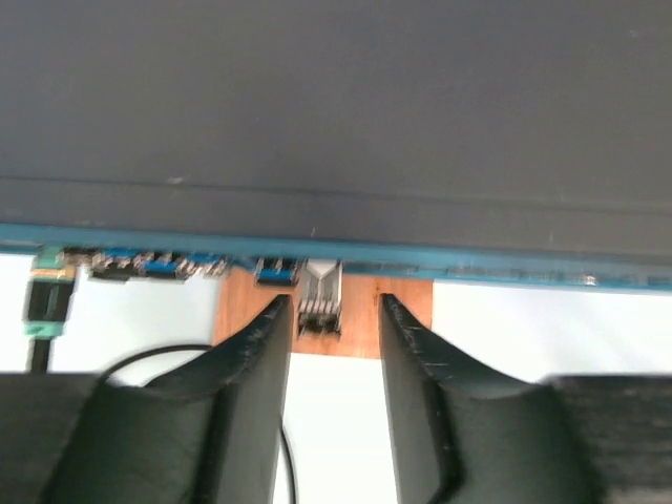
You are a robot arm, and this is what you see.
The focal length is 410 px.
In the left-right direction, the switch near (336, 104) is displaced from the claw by 0.1 centimeters right.
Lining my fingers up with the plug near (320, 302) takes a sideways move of 0.4 centimeters left.
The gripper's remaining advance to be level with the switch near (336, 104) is 4.5 centimeters.
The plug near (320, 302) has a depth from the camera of 13.5 centimeters.
